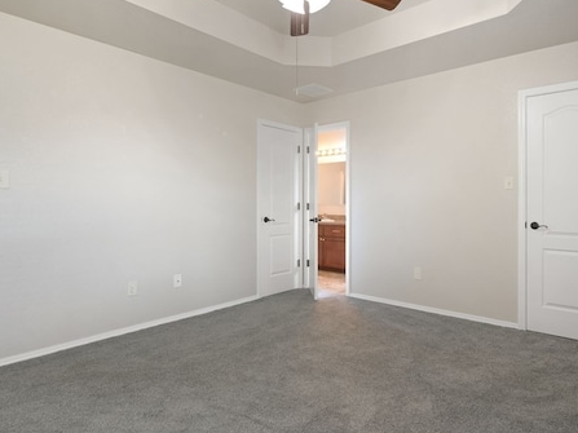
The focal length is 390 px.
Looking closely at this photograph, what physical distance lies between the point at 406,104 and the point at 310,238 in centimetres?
211

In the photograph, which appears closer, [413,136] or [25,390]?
[25,390]

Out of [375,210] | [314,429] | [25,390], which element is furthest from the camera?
[375,210]

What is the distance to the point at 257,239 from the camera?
4.67 meters

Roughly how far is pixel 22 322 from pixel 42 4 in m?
2.23

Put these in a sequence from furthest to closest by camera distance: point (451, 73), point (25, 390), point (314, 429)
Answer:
point (451, 73), point (25, 390), point (314, 429)

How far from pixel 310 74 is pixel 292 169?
1.38m

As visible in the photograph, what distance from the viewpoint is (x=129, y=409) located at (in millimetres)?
2279

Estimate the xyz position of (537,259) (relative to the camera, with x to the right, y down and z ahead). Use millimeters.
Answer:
(2183, 375, 3189)

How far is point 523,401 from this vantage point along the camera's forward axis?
83.0 inches

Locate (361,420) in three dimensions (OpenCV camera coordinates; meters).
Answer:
(0.39, 1.06, 2.02)

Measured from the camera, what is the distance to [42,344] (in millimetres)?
3157

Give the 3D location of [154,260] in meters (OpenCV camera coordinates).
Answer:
(-1.23, 0.40, 3.79)

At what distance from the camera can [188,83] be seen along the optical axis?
3990 millimetres

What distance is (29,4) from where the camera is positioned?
280 cm

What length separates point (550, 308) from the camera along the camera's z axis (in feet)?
10.2

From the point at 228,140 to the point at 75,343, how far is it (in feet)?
7.71

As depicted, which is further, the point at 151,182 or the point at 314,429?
the point at 151,182

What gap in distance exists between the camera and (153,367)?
2.83 m

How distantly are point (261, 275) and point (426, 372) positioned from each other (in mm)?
2538

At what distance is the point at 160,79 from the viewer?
3778 millimetres

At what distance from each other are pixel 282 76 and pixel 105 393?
10.6ft
